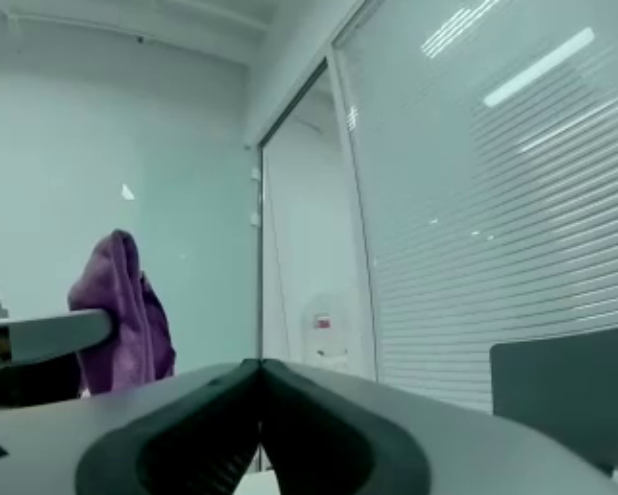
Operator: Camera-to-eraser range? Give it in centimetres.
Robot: not in frame
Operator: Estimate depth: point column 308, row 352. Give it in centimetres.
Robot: 212
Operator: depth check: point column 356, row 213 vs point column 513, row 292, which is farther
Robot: point column 356, row 213
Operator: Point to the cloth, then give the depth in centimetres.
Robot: column 121, row 309, 18 cm
